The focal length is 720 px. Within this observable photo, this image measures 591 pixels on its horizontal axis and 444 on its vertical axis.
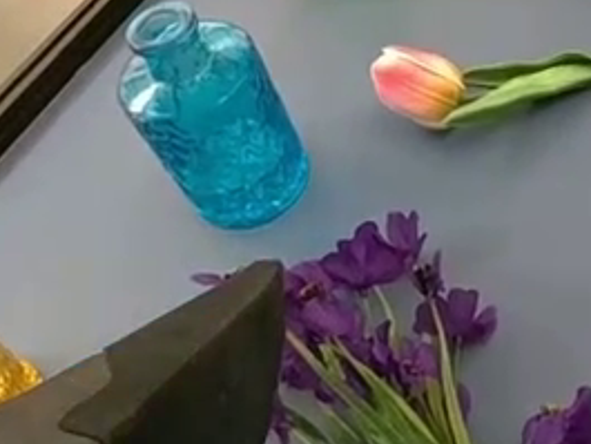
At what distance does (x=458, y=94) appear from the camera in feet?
1.129

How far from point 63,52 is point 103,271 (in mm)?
168

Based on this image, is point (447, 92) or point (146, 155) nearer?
point (447, 92)

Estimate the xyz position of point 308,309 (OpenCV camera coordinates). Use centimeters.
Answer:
(0.6, 3.0, 25.6)

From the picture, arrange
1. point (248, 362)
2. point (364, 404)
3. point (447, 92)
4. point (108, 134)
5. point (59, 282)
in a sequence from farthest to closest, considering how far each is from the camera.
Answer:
point (108, 134) → point (59, 282) → point (447, 92) → point (364, 404) → point (248, 362)

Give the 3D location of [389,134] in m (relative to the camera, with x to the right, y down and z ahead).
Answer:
(0.049, -0.045, 0.372)

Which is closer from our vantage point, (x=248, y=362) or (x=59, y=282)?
(x=248, y=362)

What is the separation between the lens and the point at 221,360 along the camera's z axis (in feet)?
0.275

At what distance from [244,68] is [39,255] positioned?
0.160m

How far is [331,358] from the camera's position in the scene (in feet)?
0.837

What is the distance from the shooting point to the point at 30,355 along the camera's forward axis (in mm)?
366

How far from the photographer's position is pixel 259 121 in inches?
13.01

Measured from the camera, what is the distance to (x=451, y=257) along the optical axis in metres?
0.322

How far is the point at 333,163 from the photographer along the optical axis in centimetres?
37.3

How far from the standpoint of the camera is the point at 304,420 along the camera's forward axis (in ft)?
0.936

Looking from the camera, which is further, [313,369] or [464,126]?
[464,126]

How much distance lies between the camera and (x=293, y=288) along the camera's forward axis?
262 mm

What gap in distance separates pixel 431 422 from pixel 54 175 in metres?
0.273

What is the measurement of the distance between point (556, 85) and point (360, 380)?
18.2 cm

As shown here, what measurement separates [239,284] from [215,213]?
0.865 ft

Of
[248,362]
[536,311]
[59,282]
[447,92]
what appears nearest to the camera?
[248,362]

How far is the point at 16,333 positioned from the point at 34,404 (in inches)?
12.87

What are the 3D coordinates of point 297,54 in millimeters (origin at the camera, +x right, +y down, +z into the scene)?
(2, -99, 427)
